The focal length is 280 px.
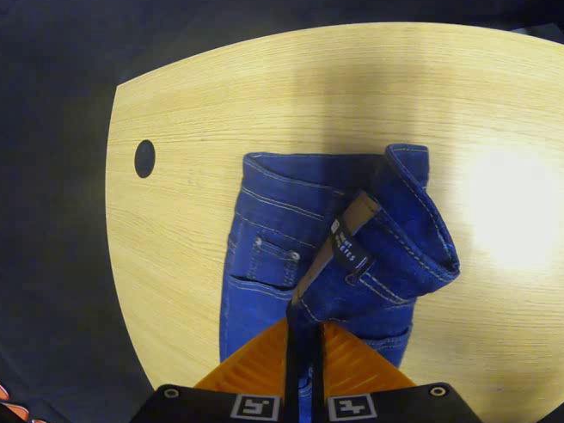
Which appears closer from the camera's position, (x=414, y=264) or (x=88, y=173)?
(x=414, y=264)

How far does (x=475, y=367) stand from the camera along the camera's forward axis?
0.15m

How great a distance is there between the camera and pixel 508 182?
141mm

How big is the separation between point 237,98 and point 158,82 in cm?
17.0

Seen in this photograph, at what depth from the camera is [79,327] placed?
343 millimetres

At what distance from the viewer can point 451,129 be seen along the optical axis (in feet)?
0.52

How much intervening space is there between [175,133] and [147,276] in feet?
0.78

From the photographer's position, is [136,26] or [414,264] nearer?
[414,264]

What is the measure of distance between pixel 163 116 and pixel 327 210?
0.26 m

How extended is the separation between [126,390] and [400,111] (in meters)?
0.68

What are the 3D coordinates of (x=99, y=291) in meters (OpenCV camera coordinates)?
(-0.333, 0.165, 0.402)

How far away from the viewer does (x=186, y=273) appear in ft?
1.04

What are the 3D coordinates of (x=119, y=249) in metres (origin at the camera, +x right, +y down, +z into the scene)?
(-0.277, 0.074, 0.411)

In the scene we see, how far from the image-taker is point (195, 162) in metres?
0.29

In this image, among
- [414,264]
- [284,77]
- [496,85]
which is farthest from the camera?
[284,77]

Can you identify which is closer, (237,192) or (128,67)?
(237,192)

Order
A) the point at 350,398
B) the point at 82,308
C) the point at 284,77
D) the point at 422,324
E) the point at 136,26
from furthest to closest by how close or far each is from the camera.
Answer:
the point at 82,308 > the point at 136,26 > the point at 284,77 > the point at 422,324 > the point at 350,398

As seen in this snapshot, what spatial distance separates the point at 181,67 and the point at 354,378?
0.39 meters

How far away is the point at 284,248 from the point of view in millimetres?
225

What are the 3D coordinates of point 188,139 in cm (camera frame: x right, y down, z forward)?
(-10.7, -9.2, 29.4)

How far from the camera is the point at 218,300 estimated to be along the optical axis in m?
0.29

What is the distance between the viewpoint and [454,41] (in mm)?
141

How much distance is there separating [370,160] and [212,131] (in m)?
0.17
